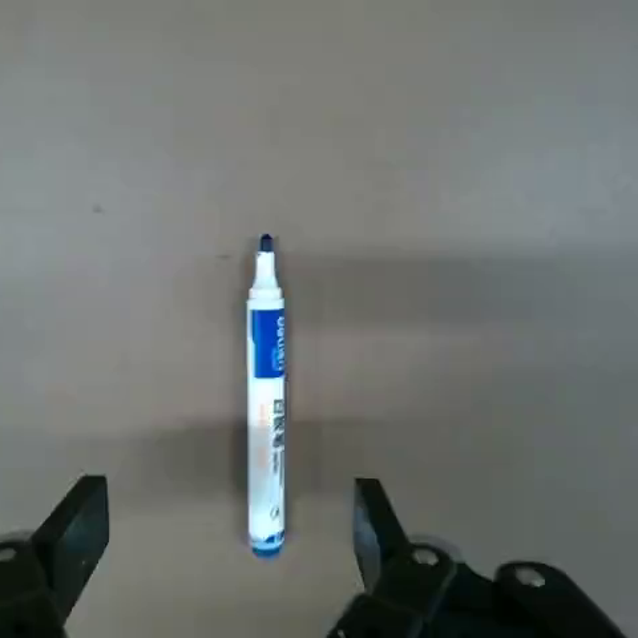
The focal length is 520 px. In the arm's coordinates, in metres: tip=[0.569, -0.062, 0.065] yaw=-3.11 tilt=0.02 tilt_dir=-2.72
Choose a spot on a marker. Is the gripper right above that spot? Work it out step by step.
Marker: at (265, 306)
Where the gripper would land: (240, 424)
Offset right in the picture ~ 0.011 m
Offset up in the picture ~ 0.053 m
Picture right, in the arm's axes = (cos(yaw), sin(yaw)) = (cos(-3.11), sin(-3.11)) = (-1.000, -0.032)
Picture up, in the arm's axes = (-sin(yaw), cos(yaw)) = (0.032, -1.000)
Move = offset right * picture right + offset up * picture up = 0.011 * (-1.000, -0.032) + 0.053 * (0.032, -1.000) = (-0.009, -0.053) m
Goal = tip + move = (0.569, -0.062) + (-0.009, -0.053) = (0.560, -0.115) m
Distance to move = sqrt((-0.009)**2 + (-0.053)**2) = 0.054 m
Lined up (within 0.02 m)? 0.054 >= 0.02, so no
